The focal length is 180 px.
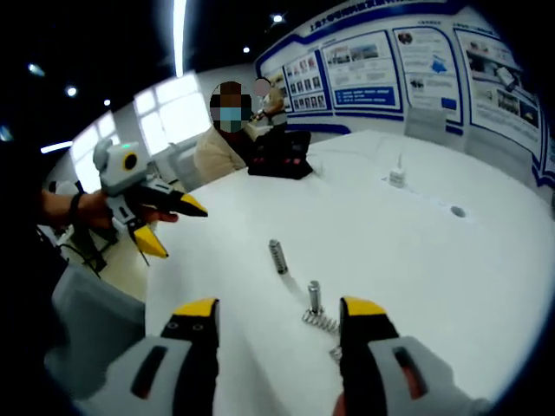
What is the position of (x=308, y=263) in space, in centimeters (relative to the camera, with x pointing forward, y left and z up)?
(25.4, -4.0, -7.0)

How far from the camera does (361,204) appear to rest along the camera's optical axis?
13.51 inches

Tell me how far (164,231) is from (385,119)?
240.7cm

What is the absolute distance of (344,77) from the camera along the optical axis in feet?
6.06

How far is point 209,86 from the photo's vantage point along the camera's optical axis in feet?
10.71

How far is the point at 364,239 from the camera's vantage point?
26.5 centimetres

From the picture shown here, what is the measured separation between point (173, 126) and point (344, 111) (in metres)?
3.60

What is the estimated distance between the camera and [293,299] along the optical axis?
0.687 feet

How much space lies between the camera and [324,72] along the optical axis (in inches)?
80.96

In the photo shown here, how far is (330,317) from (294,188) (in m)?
0.34

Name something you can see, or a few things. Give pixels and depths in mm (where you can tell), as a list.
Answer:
- person (231, 130)
- loose spring (318, 321): 176 mm

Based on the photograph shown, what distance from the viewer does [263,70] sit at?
10.747ft

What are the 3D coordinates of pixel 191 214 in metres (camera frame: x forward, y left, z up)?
(0.242, 0.129, 0.000)

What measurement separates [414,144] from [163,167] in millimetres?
4532

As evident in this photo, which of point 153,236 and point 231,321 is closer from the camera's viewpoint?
point 153,236

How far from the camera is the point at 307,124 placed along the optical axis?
312.2cm

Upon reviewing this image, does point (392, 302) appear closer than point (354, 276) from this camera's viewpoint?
Yes

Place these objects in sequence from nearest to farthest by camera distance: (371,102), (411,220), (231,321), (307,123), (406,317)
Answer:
1. (406,317)
2. (231,321)
3. (411,220)
4. (371,102)
5. (307,123)
